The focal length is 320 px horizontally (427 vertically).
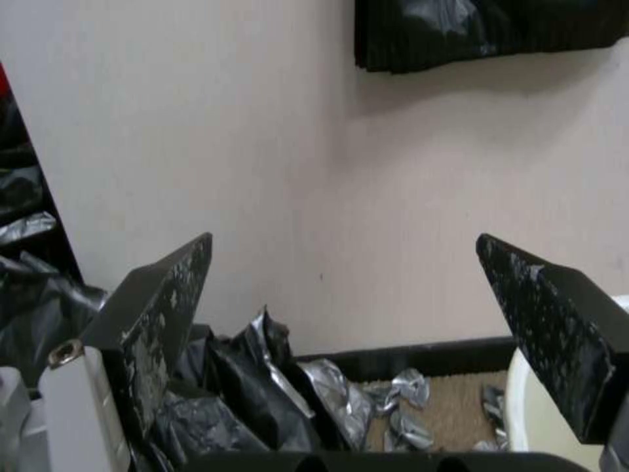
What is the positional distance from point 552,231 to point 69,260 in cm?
70.7

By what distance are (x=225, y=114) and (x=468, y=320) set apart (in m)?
0.427

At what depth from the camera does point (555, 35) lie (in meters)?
0.327

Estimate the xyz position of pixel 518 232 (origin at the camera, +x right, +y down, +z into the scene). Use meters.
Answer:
(0.291, -0.006, 0.451)

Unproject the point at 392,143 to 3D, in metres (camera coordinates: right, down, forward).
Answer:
(0.101, -0.090, 0.410)

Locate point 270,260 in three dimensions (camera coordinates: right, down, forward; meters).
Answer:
(-0.064, 0.025, 0.474)

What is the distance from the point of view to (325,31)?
366 millimetres

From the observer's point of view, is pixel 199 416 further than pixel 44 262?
No

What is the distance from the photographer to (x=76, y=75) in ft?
1.268

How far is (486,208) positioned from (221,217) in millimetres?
369

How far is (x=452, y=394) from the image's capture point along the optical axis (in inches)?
20.46

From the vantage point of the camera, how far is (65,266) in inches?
18.71

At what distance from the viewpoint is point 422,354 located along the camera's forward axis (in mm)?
524

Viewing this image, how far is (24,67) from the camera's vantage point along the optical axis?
384 millimetres

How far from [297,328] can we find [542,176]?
38.5 cm

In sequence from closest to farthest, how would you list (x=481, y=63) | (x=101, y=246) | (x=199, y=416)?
1. (x=199, y=416)
2. (x=481, y=63)
3. (x=101, y=246)

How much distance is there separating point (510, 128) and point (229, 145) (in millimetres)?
358

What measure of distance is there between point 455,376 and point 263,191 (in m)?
0.391

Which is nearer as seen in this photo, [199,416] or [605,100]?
[199,416]

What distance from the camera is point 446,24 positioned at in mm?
326

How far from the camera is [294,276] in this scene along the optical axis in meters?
0.484

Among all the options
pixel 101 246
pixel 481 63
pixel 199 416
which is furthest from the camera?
pixel 101 246

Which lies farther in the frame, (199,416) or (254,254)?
(254,254)
